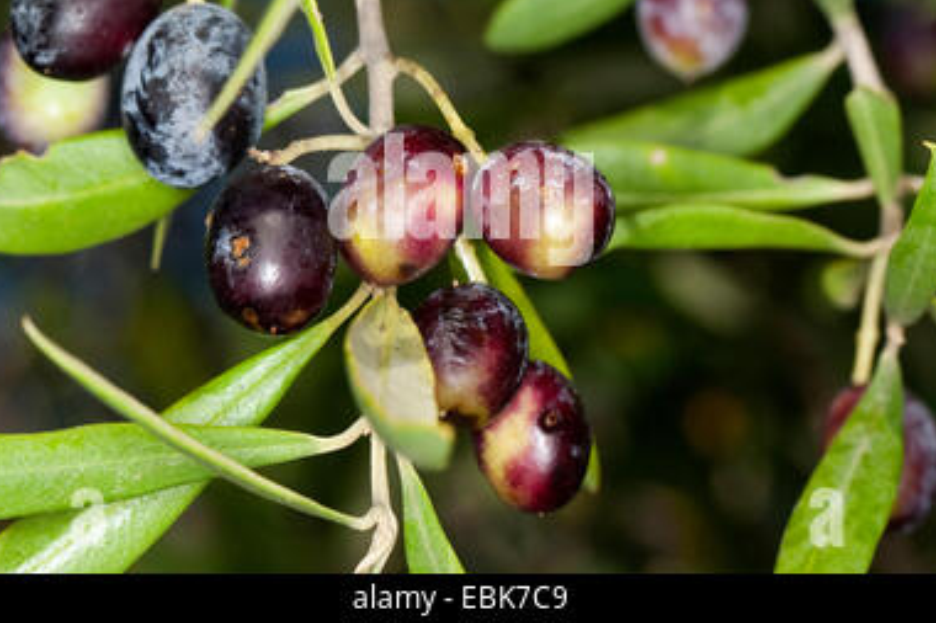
Along its longest axis, the twig near column 309, row 148 measures 13 millimetres.
Taking depth into account, the twig near column 309, row 148 and the purple olive near column 272, row 249 are 14 millimetres apart.
To fit around the purple olive near column 272, row 249, the fingers should spread 14 millimetres.
The depth of the purple olive near column 272, row 249 is 226 millimetres.
The picture puts the twig near column 309, row 148 at a depth of 233 millimetres.
